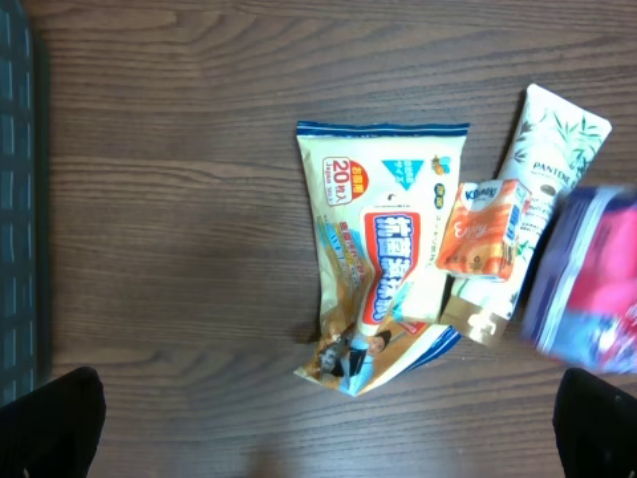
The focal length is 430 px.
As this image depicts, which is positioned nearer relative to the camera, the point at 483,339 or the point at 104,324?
the point at 483,339

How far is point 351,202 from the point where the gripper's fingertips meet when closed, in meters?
0.239

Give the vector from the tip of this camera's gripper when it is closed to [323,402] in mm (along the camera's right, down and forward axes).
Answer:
(4, 108, 276)

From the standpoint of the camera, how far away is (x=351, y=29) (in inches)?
14.05

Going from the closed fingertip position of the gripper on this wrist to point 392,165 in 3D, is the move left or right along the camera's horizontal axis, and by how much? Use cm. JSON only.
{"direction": "right", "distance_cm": 5.7}

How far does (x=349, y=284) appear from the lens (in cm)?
34.3

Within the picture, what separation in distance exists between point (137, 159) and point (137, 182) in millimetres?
19

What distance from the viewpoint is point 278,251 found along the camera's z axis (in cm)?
36.4

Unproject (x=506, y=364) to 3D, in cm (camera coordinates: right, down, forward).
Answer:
(16.4, 10.9, 37.3)

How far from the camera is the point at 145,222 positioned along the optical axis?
36.1 cm

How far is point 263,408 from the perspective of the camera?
0.371 meters

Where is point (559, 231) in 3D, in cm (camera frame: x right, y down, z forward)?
(18.0, -0.5, 31.8)

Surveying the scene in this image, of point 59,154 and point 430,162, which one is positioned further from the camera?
point 59,154

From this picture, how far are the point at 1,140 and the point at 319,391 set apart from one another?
30.0 cm

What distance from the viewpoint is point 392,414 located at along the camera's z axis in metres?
0.373

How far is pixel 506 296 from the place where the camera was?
33.2 cm

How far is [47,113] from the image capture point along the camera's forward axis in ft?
1.151

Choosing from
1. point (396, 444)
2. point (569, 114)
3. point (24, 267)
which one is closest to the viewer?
point (24, 267)

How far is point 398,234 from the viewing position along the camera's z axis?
0.317 meters

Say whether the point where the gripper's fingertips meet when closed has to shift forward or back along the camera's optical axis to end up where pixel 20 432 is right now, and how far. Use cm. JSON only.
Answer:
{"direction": "back", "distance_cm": 2.3}

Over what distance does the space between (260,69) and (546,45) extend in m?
0.241

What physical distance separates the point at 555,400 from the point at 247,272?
0.977 feet

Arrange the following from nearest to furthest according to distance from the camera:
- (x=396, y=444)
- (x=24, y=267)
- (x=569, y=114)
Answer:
(x=24, y=267) < (x=569, y=114) < (x=396, y=444)

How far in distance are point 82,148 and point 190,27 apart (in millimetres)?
134

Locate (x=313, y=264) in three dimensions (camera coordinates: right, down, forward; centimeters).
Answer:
(-0.4, 2.2, 36.5)

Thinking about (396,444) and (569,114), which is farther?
(396,444)

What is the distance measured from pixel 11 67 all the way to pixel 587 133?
434 mm
